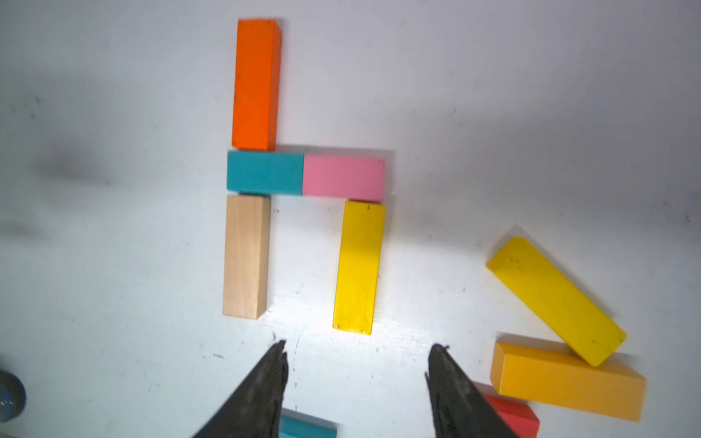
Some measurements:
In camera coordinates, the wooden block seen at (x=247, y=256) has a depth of 186 mm.
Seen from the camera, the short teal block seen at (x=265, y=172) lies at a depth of 181 mm.
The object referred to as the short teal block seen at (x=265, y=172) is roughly 57 mm long.
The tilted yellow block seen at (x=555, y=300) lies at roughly 163 mm from the camera.
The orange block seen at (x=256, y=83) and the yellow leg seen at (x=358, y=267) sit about 146 mm from each other.
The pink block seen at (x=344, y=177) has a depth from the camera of 175 mm.
